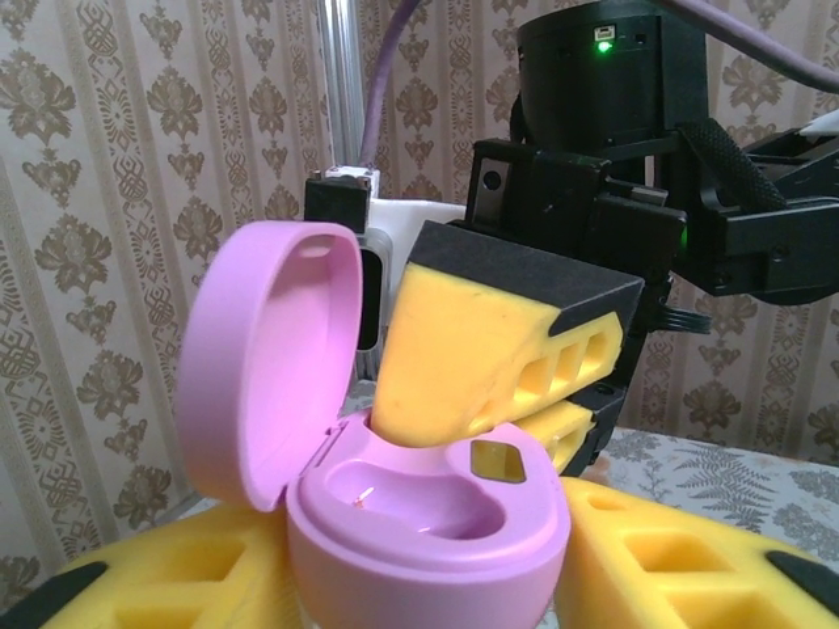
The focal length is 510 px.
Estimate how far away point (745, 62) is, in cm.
55.6
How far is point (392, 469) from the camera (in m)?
0.078
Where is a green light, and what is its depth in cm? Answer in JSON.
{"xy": [603, 45], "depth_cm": 18.5}
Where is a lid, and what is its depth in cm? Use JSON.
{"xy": [269, 355], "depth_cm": 7.5}
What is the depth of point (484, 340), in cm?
9.5
